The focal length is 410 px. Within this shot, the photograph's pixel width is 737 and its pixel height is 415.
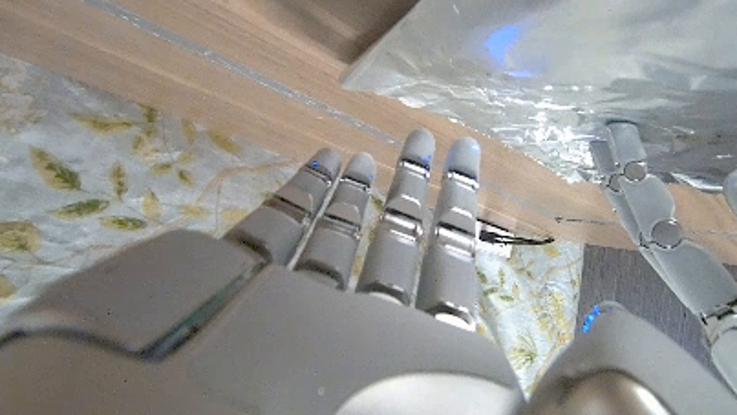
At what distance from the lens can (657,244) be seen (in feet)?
0.606

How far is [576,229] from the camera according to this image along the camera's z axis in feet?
1.779

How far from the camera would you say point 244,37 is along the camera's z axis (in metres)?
0.226

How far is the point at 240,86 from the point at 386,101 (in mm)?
126

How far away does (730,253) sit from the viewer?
439 mm

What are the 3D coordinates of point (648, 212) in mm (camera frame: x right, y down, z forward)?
(138, 2, 186)

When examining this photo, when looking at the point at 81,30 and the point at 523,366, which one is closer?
the point at 81,30

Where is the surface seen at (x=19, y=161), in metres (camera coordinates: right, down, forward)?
(-0.319, -0.040, 0.415)

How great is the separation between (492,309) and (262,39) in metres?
0.724

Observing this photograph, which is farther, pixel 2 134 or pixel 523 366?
pixel 523 366

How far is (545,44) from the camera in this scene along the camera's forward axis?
0.137m

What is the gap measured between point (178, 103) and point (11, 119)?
0.470 ft

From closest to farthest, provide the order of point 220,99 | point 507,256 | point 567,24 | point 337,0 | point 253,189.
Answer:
point 567,24
point 337,0
point 220,99
point 253,189
point 507,256

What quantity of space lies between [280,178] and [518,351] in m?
0.589

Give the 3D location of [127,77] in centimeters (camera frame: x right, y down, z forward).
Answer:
(-21.0, -10.7, 38.3)

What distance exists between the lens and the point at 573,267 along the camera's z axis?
811mm

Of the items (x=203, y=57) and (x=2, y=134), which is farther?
(x=2, y=134)

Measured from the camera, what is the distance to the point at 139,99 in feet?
1.484

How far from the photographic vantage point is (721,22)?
10.3 centimetres

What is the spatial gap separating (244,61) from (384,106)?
0.299ft

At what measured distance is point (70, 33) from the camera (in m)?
0.303

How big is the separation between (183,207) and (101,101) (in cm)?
12.7

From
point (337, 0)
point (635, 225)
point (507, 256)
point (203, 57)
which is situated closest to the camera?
point (337, 0)
